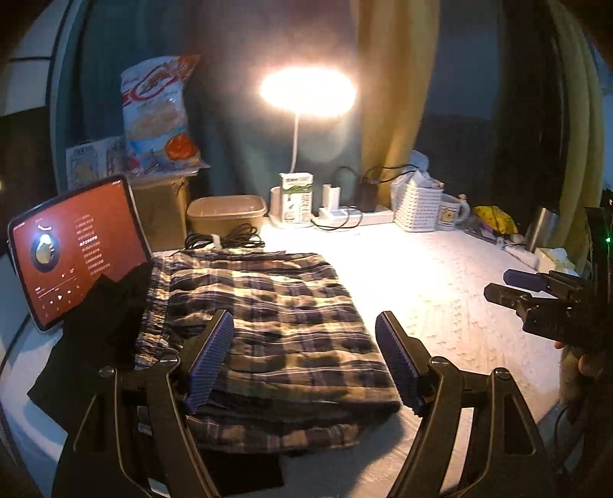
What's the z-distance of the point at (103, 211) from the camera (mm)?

257 millimeters

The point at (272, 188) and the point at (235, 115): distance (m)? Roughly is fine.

0.19 meters

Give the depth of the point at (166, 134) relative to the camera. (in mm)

361 millimeters

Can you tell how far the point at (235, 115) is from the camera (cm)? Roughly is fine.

41 centimeters

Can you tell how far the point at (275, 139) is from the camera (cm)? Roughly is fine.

45 centimeters

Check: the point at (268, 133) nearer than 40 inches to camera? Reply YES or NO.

YES

